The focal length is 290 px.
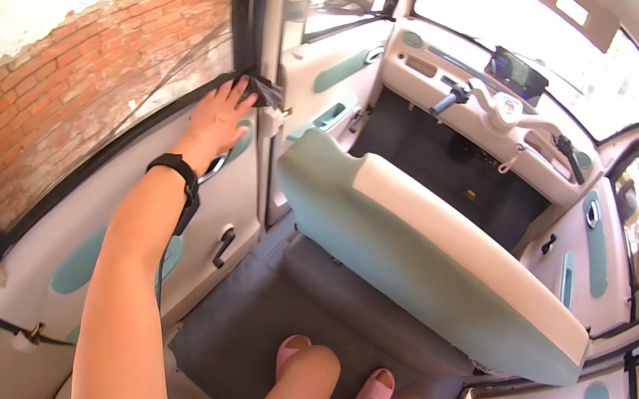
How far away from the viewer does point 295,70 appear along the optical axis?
1.895ft

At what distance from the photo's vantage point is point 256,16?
0.401 m

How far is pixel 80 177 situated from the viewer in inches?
11.61

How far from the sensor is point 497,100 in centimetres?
82.7

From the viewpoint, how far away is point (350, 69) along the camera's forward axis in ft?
2.577

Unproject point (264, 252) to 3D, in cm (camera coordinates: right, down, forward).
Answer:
(-21.1, 20.5, 107.5)

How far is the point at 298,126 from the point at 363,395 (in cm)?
88.0

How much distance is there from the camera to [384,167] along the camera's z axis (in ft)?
1.170

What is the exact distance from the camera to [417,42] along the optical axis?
933mm

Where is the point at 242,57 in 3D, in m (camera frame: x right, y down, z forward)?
(-0.128, -0.246, 0.441)

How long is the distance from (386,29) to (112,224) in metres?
1.001

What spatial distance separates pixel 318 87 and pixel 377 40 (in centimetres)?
35.6

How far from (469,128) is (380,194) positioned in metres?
0.875

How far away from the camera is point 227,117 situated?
41.9 cm

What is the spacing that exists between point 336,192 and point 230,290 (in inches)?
29.29

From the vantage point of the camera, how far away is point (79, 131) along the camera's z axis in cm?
96.3

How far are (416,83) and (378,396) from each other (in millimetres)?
1160

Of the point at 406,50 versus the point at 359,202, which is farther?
the point at 406,50

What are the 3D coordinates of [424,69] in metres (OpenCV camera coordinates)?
(0.414, -0.495, 0.973)
